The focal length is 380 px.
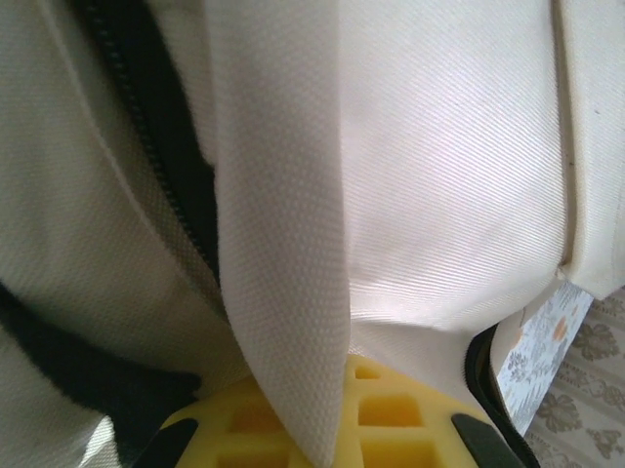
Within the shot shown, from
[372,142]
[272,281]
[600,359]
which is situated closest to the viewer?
[272,281]

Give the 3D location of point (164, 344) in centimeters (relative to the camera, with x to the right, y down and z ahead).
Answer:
(-3.2, 2.3, 8.0)

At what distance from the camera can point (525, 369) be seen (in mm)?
503

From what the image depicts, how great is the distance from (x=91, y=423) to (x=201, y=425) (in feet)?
0.098

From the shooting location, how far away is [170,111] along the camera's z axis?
0.211 ft

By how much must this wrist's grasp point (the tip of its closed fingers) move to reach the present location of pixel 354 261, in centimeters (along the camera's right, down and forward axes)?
(0.8, -2.7, 0.9)

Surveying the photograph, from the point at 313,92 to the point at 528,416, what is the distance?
725 millimetres

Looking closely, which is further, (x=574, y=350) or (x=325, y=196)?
(x=574, y=350)

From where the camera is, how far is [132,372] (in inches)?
3.02

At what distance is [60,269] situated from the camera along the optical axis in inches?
2.63

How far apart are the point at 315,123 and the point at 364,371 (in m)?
0.052

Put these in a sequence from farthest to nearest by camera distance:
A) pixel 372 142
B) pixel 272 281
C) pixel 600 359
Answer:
pixel 600 359, pixel 372 142, pixel 272 281

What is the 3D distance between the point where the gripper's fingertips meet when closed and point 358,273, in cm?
2.8

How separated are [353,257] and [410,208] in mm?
21

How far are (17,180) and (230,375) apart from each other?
56mm

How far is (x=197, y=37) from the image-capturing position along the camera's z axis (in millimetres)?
61

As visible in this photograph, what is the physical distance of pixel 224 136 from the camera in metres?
0.059

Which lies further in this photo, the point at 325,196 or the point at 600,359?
the point at 600,359

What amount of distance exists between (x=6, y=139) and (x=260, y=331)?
0.051 metres

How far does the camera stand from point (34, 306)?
6.7cm

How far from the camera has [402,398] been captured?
0.229 feet

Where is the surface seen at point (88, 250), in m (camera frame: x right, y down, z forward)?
(-0.041, 0.003, 0.068)

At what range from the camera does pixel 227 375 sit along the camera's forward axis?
8.6 centimetres

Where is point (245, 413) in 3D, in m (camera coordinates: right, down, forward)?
(-0.012, 0.032, 0.067)

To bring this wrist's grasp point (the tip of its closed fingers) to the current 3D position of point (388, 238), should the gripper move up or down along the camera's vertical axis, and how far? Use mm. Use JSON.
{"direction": "up", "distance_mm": 33}

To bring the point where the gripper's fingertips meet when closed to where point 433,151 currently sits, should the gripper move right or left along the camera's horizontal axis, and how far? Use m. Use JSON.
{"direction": "right", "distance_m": 0.030}

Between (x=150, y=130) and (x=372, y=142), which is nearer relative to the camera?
(x=150, y=130)
